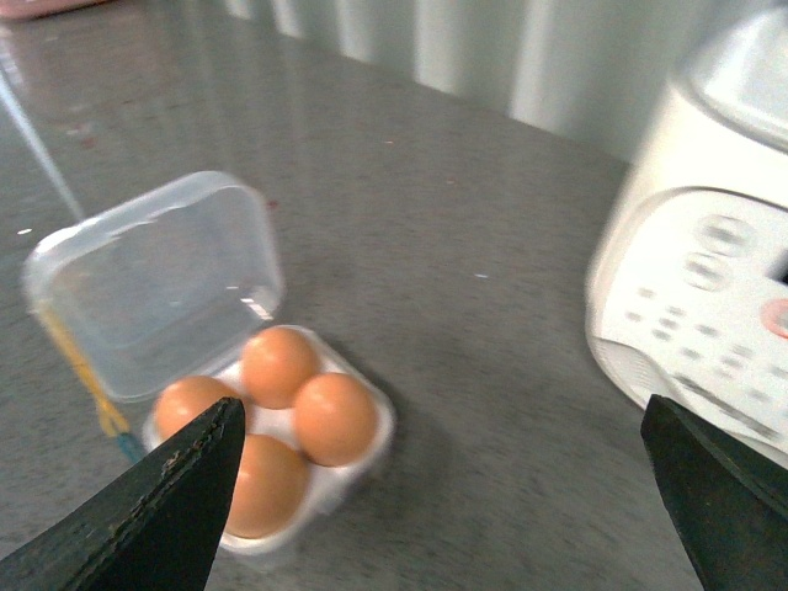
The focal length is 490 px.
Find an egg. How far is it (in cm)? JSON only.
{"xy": [335, 413], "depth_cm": 23.0}
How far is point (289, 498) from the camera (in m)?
0.216
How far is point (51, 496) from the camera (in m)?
0.261
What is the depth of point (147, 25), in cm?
88.4
